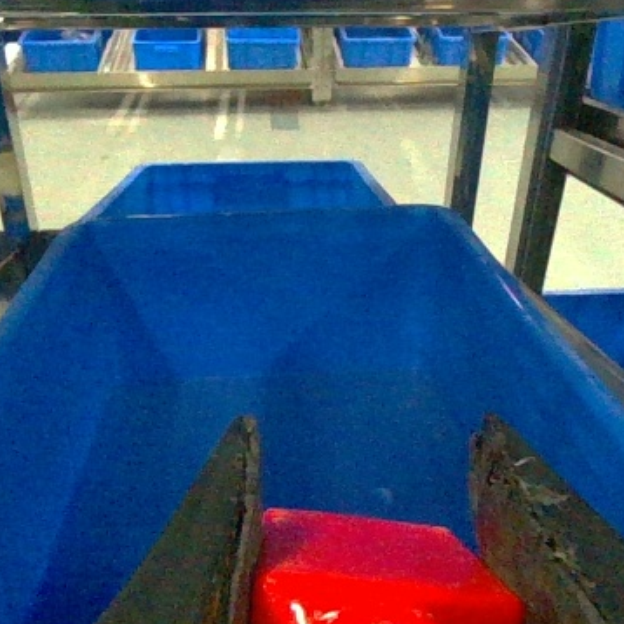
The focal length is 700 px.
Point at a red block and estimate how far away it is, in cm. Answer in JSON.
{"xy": [361, 593], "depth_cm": 7.6}
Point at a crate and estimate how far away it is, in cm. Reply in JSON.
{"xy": [178, 187], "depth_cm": 106.4}
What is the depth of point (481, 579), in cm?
8.2
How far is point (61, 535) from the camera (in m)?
0.477
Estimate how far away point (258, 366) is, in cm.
66.6
